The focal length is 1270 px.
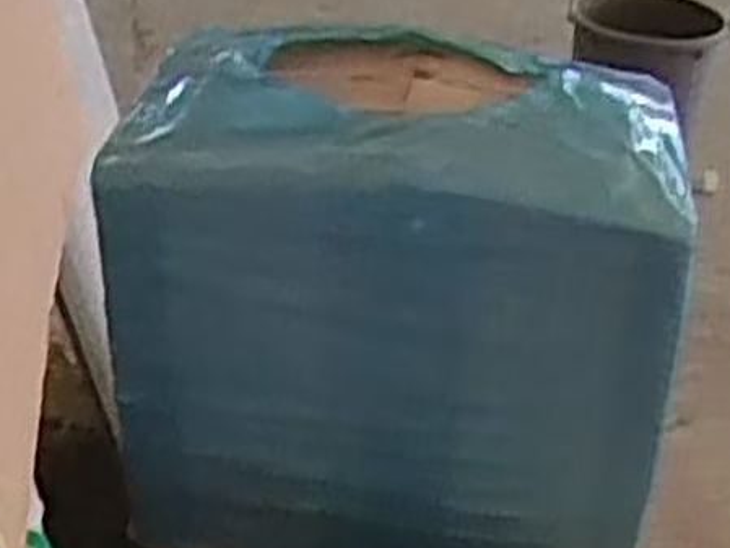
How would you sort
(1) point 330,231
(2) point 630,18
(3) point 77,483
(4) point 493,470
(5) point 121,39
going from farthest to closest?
(5) point 121,39
(2) point 630,18
(3) point 77,483
(4) point 493,470
(1) point 330,231

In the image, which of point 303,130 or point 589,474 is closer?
point 303,130

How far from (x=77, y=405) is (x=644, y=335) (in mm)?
732

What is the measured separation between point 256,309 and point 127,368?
11.7cm

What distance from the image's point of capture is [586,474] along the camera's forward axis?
0.988 meters

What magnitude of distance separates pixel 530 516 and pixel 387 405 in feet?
0.557

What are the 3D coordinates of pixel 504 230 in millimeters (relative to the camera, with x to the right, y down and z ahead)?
(95, -30, 861)

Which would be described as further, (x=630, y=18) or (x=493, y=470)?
(x=630, y=18)

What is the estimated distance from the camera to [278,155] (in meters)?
0.889

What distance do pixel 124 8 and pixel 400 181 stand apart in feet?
6.457

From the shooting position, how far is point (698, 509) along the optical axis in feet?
4.880

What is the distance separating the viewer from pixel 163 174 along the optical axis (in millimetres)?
896

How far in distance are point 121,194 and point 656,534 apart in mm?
813

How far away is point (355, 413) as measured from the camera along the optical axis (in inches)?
37.10

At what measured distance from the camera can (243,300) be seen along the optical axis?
2.957ft

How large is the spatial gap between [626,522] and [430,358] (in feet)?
0.825

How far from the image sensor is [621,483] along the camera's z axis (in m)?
0.999

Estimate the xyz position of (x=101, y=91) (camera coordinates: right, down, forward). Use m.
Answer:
(-0.315, -0.217, 1.542)

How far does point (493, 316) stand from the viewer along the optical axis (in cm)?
87.3

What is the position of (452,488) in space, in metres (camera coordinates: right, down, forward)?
(0.069, 0.169, 0.993)

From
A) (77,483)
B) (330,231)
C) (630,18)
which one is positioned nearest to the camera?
(330,231)

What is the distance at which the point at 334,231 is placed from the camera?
2.887ft

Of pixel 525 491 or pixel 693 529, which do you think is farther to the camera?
pixel 693 529
